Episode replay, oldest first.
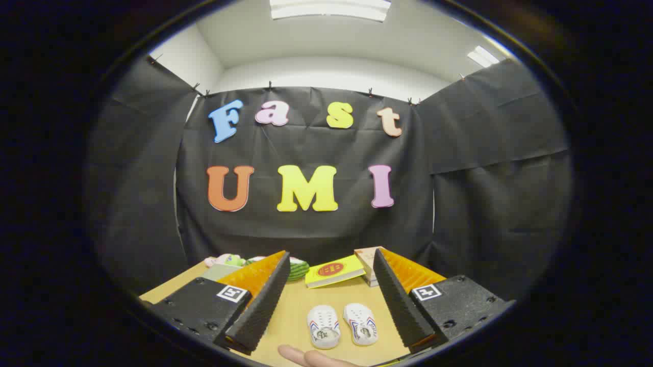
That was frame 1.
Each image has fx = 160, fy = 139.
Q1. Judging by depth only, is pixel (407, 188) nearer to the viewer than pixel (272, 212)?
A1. no

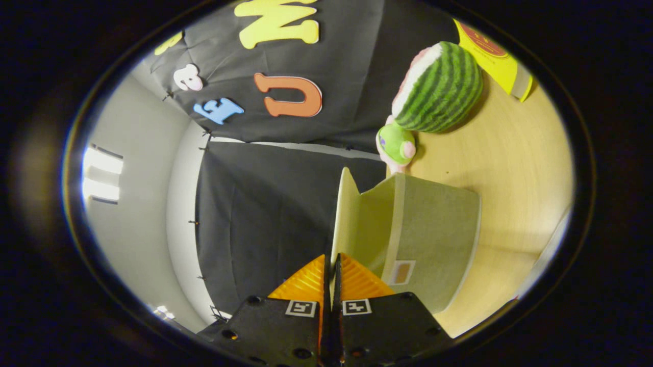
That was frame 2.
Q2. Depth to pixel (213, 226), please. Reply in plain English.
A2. Looks like 94.0 centimetres.

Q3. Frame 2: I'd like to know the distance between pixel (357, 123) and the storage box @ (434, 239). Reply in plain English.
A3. 64.2 centimetres or so.

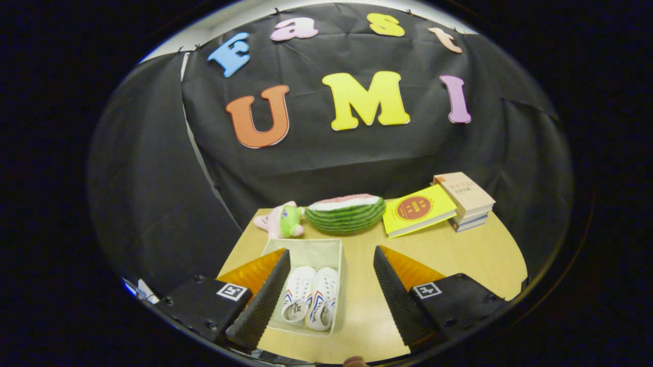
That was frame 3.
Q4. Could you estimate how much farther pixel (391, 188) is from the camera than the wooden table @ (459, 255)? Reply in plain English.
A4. Estimated 38.5 centimetres.

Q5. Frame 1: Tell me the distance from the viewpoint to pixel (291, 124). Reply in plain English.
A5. It's roughly 95.3 centimetres from the lens.

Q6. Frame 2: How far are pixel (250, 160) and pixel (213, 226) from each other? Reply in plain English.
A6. approx 62.6 centimetres

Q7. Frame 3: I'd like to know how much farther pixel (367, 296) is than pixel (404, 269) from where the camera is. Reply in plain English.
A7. 15.1 centimetres, approximately.

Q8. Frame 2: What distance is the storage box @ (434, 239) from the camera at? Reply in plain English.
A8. Approximately 15.2 centimetres.

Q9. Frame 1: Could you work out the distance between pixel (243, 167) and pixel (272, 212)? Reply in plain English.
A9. About 34.5 centimetres apart.

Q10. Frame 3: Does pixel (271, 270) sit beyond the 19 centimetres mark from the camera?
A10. no

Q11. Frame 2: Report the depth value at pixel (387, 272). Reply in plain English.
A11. Around 13.7 centimetres.

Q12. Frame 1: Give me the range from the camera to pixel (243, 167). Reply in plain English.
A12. That's 84.7 centimetres.

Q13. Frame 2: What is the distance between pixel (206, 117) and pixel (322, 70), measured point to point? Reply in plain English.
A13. Straight line: 74.0 centimetres.

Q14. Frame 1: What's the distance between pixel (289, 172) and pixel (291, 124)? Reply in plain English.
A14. Straight line: 36.5 centimetres.

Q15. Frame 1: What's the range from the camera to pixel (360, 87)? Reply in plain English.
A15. Looks like 113.3 centimetres.

